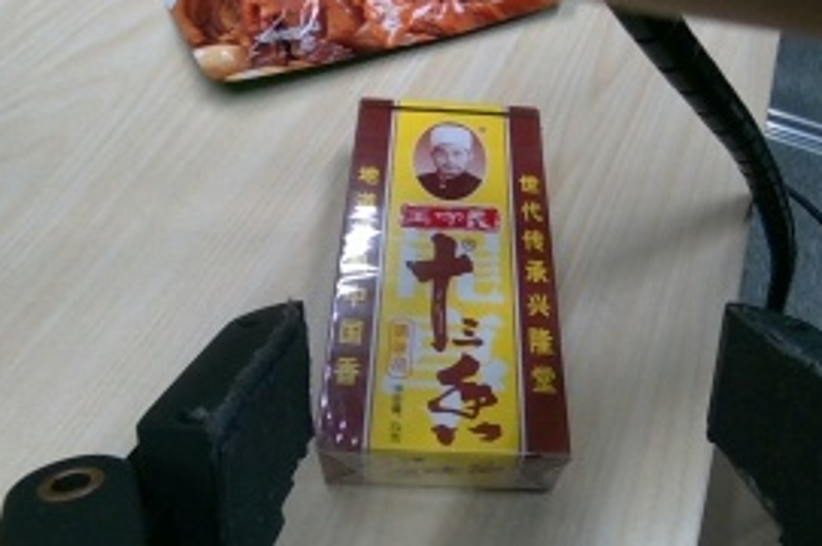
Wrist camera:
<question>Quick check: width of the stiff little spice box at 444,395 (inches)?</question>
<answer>About 2.2 in</answer>
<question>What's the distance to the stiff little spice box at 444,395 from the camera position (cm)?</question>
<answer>About 15.4 cm</answer>
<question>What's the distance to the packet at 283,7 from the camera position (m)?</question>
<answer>About 0.255 m</answer>
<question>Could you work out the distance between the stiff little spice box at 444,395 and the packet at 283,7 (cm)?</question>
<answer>About 18.2 cm</answer>
